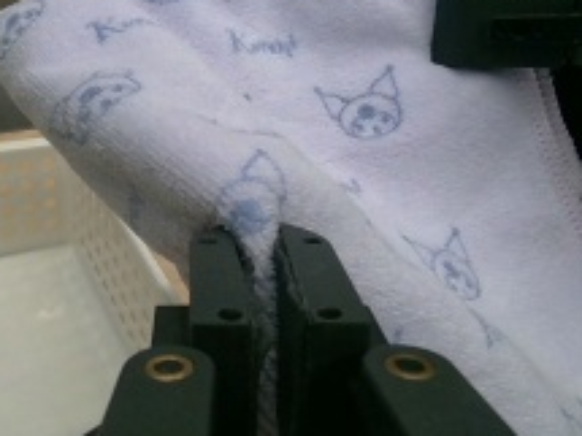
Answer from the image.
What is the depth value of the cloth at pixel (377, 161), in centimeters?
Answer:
18.7cm, roughly.
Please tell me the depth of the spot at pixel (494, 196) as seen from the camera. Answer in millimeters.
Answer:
Approximately 196mm.
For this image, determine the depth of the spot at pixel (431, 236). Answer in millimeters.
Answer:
It's about 184mm away.
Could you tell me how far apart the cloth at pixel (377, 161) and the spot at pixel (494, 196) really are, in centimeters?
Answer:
Estimated: 3.9cm.
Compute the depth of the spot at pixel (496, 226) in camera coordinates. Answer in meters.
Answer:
It's 0.192m away.
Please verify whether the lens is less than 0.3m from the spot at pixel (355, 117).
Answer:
Yes
